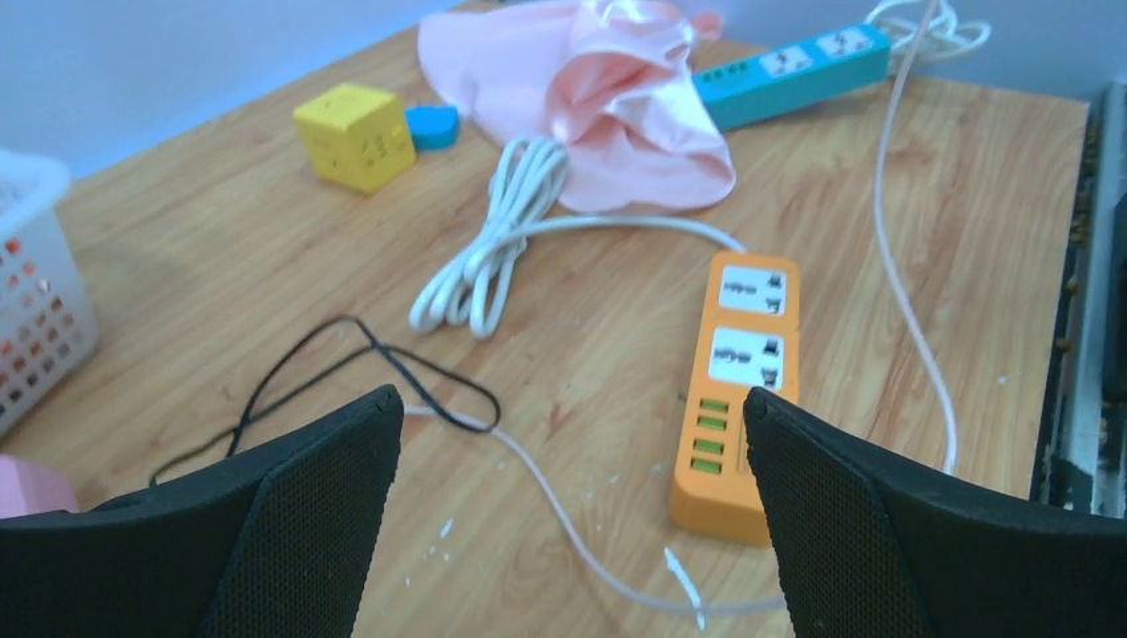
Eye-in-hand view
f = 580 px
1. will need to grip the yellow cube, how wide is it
roughly 0.080 m
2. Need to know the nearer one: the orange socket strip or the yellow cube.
the orange socket strip
